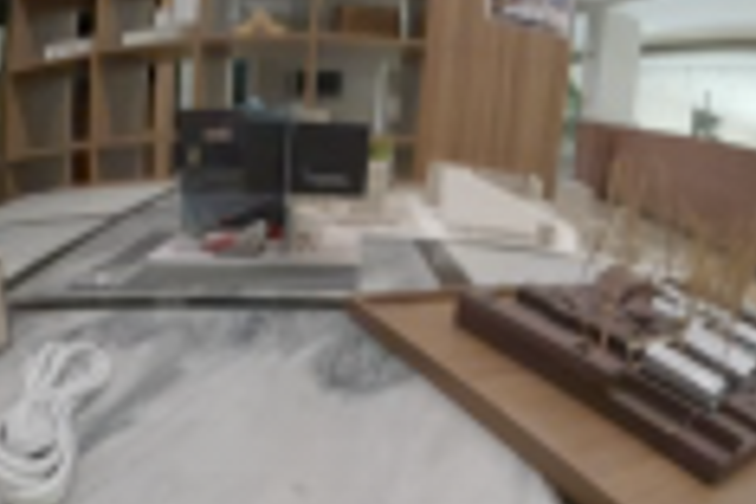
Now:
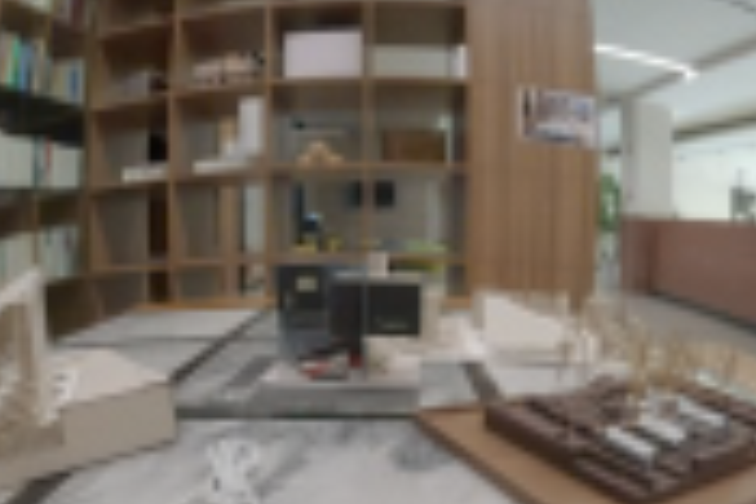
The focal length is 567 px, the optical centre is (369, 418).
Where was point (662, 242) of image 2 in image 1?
[620, 149]
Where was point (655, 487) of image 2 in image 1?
[738, 446]
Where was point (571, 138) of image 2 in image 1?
[543, 23]
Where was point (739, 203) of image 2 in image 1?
[701, 123]
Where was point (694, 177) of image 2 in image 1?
[657, 92]
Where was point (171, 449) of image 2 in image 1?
out of view
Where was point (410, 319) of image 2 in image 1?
[351, 172]
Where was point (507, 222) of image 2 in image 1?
[464, 104]
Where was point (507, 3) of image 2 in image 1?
out of view
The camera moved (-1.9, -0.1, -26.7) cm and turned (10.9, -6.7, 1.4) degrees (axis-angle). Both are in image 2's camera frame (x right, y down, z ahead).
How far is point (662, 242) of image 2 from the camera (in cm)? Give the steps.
Same point in image 1: (620, 149)
Lens distortion: too large to triangulate
Depth by eye ≈ 632.9 cm
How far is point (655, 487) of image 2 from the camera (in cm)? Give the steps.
Same point in image 1: (738, 446)
Lens distortion: too large to triangulate
Depth by eye ≈ 56.1 cm
